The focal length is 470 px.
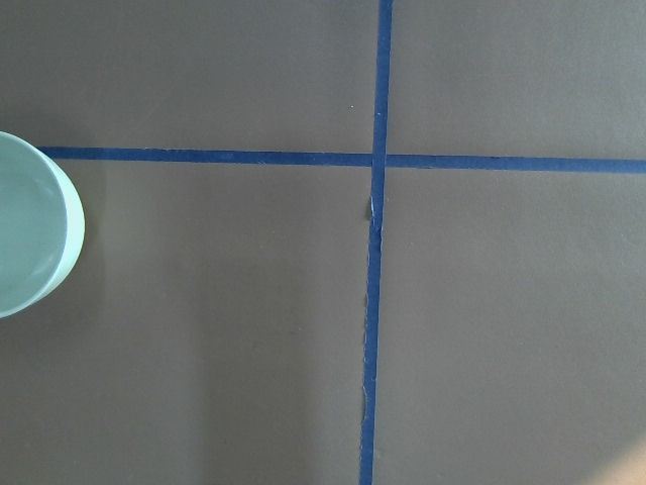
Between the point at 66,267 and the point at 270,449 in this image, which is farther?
the point at 270,449

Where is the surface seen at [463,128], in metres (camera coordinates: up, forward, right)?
(0.086, 0.359, 0.107)

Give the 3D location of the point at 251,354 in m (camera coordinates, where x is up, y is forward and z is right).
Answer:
(-0.090, 0.372, -0.058)

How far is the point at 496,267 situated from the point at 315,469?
0.697 feet

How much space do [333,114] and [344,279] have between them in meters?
0.13

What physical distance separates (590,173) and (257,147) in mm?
256

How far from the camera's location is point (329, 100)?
14.42 inches

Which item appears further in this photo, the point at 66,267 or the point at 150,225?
the point at 150,225

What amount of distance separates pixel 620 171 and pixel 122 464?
1.491ft

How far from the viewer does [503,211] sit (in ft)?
1.17

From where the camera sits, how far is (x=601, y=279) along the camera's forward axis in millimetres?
353

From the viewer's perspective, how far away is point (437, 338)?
0.36m

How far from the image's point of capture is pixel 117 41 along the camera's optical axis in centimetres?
37.9

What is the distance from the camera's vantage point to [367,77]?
364mm

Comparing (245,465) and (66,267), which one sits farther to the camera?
(245,465)

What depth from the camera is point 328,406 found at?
1.208ft

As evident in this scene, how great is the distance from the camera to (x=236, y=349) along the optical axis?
37.3cm

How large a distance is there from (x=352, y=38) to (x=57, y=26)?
244 mm

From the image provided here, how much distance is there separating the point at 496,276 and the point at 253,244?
7.48 inches

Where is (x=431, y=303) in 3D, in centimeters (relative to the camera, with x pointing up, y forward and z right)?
(-4.9, 36.2, 8.3)

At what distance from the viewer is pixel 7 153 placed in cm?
35.1
